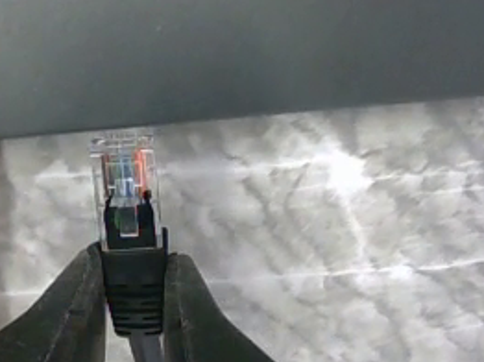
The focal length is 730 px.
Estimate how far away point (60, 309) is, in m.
0.11
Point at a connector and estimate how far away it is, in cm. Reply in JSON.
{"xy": [122, 156], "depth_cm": 14.0}
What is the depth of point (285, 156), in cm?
17.1
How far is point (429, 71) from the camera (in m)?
0.14
